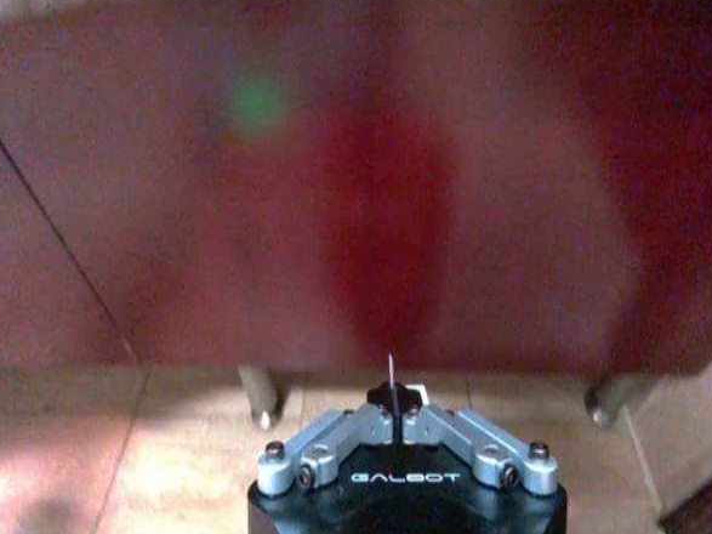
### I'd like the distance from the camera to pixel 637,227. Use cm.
37.8

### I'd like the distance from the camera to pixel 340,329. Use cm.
49.2

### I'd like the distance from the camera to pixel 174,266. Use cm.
43.7

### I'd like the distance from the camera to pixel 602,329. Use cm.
47.2

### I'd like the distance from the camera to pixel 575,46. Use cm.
28.5

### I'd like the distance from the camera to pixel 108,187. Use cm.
37.8

